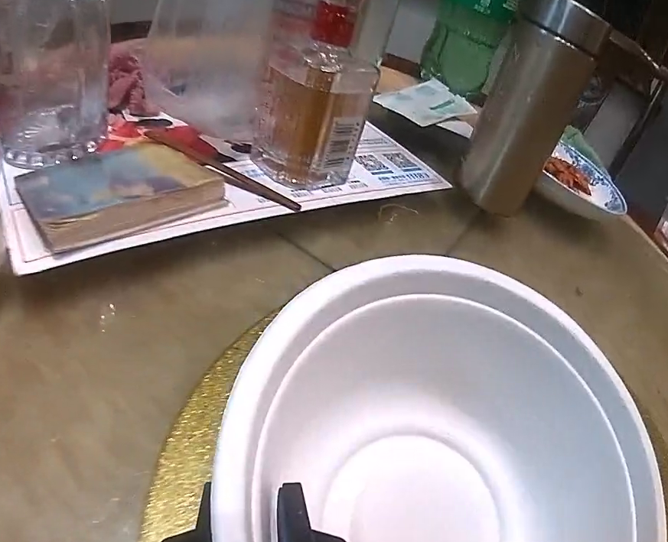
The book near <121, 194> sits 22.6 cm from the camera.
The distance between the camera and the steel flask near <526, 102> comes out to 31.6 cm.
Seen from the camera, the gold glitter mat near <182, 454> lies at a depth of 16.0 cm.
A straight line from the white foam bowl near <442, 469> to the gold glitter mat near <182, 454> would be 9.6 cm long.
The estimated depth of the white foam bowl near <442, 469> from the camera is 14.9 cm.
The steel flask near <526, 102> lies at a distance from the book near <121, 194> of about 28.1 cm.
Relative to the camera, point <229, 190> is deeper than point <484, 529> by 13.8 cm.
